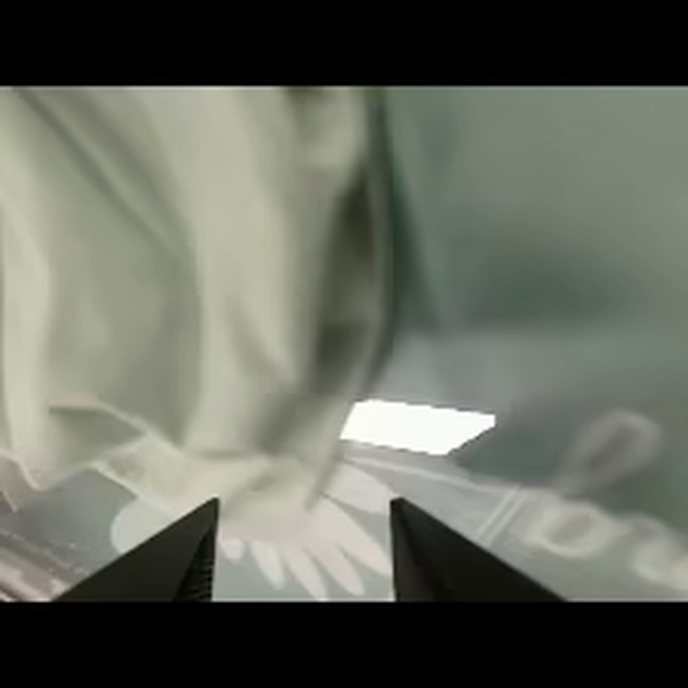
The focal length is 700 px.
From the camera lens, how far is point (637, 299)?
0.393 feet

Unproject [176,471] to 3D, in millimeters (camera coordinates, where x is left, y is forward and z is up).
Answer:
(44, 251, -32)

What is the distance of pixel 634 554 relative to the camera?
0.147 m

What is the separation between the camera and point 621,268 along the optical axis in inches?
4.69

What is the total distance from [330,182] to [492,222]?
0.124 ft

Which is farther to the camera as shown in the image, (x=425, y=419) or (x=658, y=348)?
(x=425, y=419)

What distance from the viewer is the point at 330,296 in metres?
0.168

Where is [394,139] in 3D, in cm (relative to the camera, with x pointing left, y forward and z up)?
(-1.8, 13.6, 4.7)

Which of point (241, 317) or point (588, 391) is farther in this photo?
point (241, 317)

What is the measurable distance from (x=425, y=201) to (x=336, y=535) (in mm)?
117

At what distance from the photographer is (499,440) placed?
0.156m

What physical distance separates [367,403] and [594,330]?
0.064 meters

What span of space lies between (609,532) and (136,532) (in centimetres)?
23.2

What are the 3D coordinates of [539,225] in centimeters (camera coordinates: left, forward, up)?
(-4.3, 12.5, 2.8)

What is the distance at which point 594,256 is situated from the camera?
12.1cm

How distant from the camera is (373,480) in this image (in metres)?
0.193

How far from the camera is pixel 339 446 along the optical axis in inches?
7.67

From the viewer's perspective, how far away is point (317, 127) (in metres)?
0.146

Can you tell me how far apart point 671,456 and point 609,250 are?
0.041m
